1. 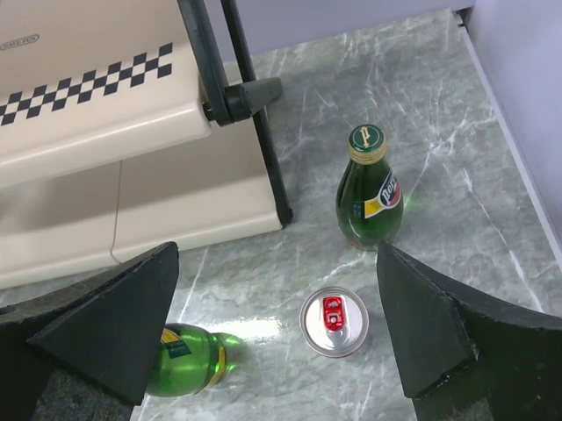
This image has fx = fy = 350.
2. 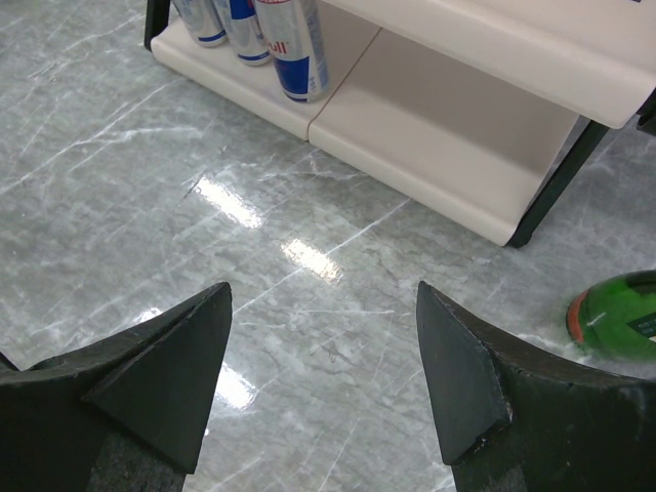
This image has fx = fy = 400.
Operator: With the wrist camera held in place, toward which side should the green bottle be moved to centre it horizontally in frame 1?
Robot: right
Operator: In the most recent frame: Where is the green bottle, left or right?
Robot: right
